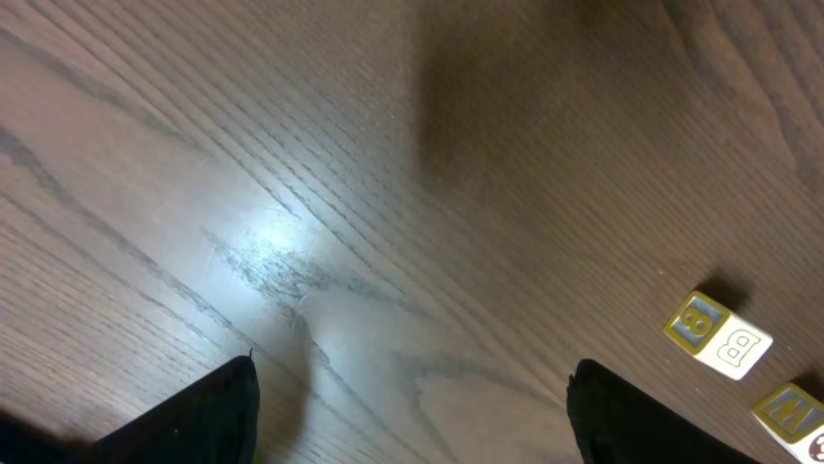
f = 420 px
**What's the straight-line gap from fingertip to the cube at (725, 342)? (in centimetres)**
19.6

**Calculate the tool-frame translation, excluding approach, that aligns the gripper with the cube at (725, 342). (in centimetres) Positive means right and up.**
[15.8, -6.9]

